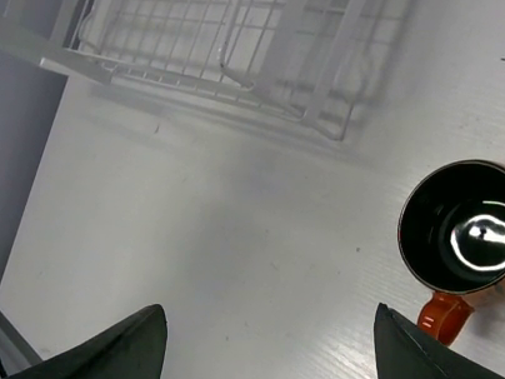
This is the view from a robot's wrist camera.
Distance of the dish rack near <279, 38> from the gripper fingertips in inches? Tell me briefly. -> Looks like 13.8 inches.
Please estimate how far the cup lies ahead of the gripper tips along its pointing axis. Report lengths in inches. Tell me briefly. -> 4.6 inches along the approach axis.
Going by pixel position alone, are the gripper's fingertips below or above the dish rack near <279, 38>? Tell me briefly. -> In the photo, the gripper's fingertips are below the dish rack near <279, 38>.
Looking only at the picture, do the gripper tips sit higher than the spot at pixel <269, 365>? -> Yes.
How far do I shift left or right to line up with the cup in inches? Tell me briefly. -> Looks like 4.7 inches right.
